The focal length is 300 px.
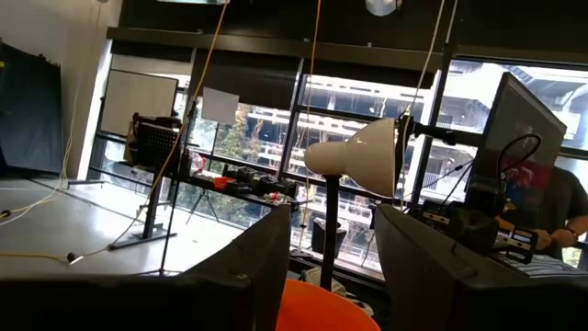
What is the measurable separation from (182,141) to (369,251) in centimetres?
216.5

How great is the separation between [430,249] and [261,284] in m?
0.040

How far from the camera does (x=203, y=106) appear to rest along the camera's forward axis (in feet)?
11.338

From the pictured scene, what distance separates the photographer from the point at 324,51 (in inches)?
122.43

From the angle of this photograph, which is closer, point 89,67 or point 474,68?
point 474,68

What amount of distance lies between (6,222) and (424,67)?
3.930 m

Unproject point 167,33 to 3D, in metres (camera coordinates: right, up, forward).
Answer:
(-1.600, 1.671, 3.656)

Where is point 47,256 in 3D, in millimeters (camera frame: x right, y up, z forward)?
(-1787, -627, 2105)

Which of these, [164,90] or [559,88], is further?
[164,90]

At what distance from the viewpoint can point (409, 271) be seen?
7.7 cm

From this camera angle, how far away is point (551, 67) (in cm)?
263.6

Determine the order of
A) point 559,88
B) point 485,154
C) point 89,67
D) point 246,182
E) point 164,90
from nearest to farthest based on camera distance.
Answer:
point 485,154 < point 246,182 < point 559,88 < point 164,90 < point 89,67

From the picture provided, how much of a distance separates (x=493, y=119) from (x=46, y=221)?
3.421 meters

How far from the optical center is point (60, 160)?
3756mm

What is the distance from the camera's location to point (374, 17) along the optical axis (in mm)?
2952

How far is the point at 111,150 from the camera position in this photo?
3.804 m

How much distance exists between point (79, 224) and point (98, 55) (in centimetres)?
243.8

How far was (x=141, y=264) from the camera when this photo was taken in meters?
2.282

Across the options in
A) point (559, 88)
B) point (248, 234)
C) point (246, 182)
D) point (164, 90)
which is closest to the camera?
point (248, 234)

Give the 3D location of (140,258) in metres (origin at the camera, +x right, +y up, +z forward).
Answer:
(-1.253, -0.722, 2.360)

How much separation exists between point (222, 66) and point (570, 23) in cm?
337.9

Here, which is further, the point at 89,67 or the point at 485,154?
the point at 89,67

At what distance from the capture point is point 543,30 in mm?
2602
